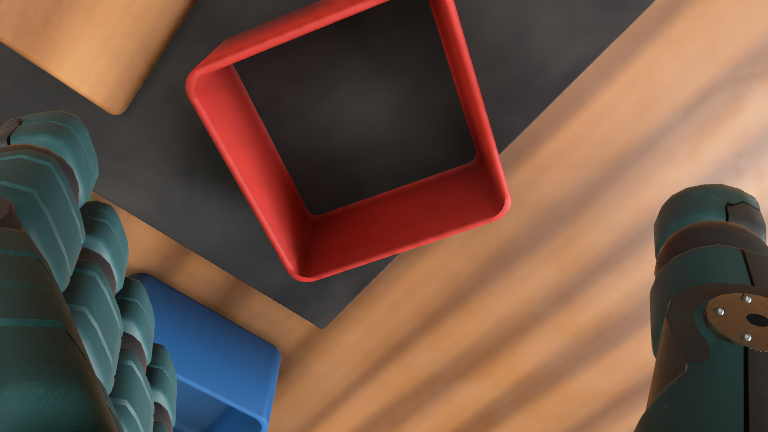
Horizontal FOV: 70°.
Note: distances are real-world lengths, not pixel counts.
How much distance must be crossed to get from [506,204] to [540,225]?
7.1cm

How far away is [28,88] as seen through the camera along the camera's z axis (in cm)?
21.9

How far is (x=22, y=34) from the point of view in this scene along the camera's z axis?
0.667 ft

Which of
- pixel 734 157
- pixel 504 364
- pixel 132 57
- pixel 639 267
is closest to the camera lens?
pixel 132 57

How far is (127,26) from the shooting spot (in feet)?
0.666

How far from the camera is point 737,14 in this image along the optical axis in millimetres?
218

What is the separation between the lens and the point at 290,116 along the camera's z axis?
0.228m

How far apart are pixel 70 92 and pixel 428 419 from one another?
0.836 feet

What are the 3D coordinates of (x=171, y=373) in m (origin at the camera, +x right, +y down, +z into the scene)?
(-0.074, 0.055, 0.191)

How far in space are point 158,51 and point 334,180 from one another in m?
0.087

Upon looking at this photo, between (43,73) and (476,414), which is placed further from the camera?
(476,414)

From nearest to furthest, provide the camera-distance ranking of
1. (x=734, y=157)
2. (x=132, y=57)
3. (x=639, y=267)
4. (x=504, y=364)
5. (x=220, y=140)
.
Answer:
(x=220, y=140) < (x=132, y=57) < (x=734, y=157) < (x=639, y=267) < (x=504, y=364)

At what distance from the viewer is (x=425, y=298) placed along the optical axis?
0.927ft

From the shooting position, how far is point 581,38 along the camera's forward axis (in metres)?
0.217

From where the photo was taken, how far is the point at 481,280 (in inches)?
10.95

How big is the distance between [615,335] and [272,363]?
0.611 feet

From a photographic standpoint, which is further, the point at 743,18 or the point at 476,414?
the point at 476,414

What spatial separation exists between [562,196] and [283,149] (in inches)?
5.14

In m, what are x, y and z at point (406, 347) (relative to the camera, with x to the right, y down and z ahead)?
(0.012, 0.072, 0.299)

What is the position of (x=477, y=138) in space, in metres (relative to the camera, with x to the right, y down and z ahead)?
(0.039, -0.032, 0.226)

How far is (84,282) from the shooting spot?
12.5 centimetres

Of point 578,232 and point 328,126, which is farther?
point 578,232

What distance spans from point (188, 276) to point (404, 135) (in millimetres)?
130
